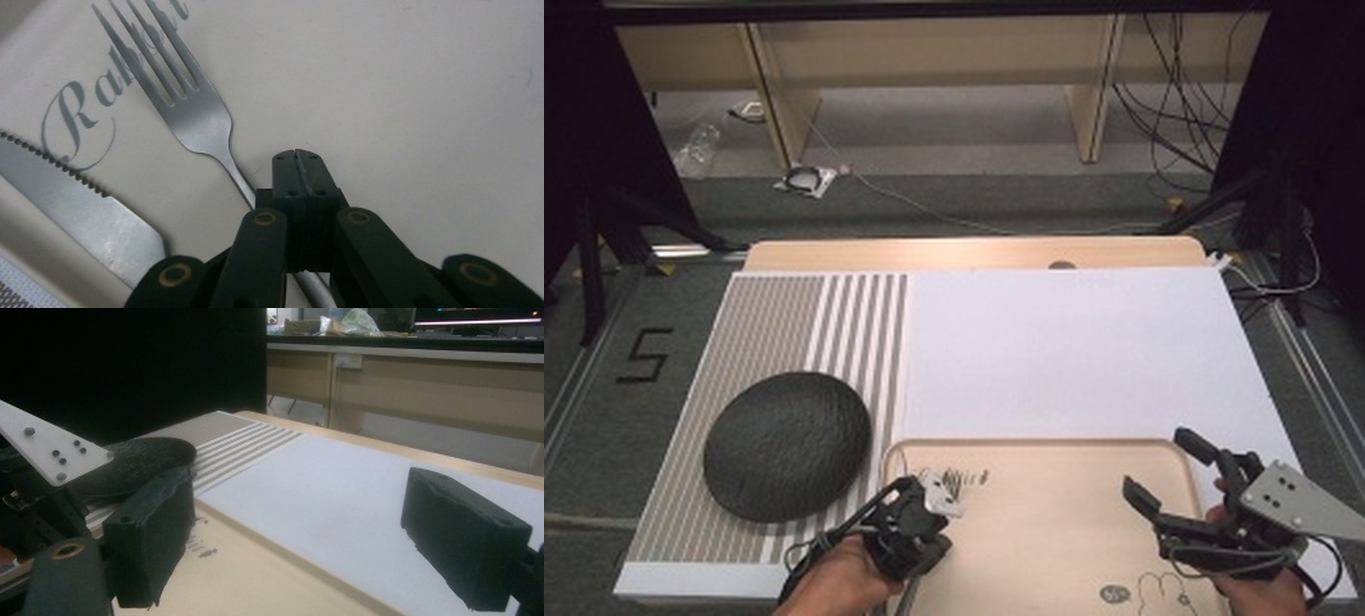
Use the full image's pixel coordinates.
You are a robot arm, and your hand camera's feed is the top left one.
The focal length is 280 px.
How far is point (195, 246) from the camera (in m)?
0.108
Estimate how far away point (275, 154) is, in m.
0.115
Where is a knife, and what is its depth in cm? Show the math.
Location: (77, 205)
Edges: (57, 222), (91, 182)
Apparent size = √((91 - 57)² + (222 - 182)²) = 52 px
Real size ≈ 2.0 cm
Distance from the camera = focal length · real size / apparent size = 280 · 2.0 / 52 = 10.8 cm
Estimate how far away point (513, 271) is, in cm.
11.4
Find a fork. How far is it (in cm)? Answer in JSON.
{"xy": [193, 106], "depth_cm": 11.6}
